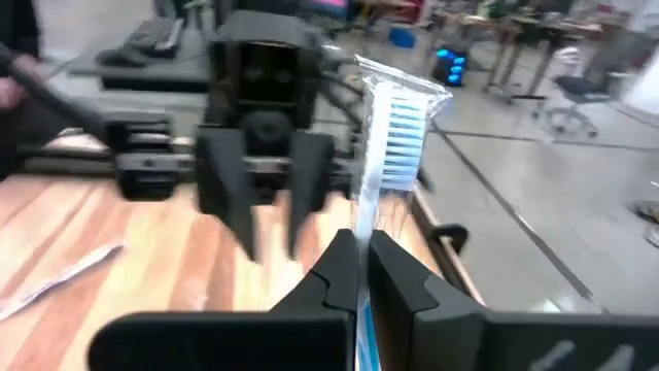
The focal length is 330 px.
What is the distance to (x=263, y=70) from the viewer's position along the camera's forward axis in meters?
0.205

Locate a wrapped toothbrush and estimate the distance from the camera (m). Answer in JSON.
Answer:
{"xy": [390, 129], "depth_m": 0.104}

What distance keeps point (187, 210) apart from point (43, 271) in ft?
0.663

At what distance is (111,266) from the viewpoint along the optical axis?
1.491ft

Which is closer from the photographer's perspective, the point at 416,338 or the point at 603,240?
the point at 416,338

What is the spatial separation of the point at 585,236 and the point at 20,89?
277.2 centimetres

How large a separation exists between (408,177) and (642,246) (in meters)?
2.930

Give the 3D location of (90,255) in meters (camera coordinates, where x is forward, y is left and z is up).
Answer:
(0.462, 0.334, -0.096)

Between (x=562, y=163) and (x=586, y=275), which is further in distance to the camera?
(x=562, y=163)

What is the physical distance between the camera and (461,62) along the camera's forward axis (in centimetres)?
444.5

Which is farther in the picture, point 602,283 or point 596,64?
point 596,64

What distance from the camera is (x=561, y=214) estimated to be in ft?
7.718

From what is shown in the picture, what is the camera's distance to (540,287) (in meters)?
1.738

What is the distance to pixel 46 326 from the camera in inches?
14.80

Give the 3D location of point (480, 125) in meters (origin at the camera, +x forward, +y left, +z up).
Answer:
(3.568, -1.611, 0.652)

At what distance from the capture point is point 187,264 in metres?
0.478

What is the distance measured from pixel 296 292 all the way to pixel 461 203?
2392 mm

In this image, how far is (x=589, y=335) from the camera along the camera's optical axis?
0.113 feet
